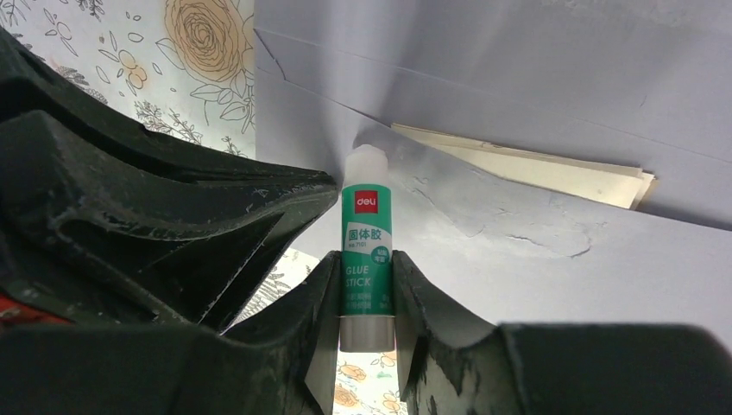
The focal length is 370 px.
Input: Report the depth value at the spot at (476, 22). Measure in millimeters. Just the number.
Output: 119
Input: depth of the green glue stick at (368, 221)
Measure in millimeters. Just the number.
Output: 136
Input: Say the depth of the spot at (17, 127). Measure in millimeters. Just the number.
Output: 61
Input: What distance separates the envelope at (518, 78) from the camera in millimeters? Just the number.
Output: 124
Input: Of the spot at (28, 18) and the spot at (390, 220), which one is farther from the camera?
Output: spot at (28, 18)
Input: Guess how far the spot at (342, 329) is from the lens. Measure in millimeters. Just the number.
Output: 126
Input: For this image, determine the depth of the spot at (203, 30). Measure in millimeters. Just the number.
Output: 155
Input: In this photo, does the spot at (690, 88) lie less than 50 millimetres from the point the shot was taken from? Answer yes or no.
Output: no
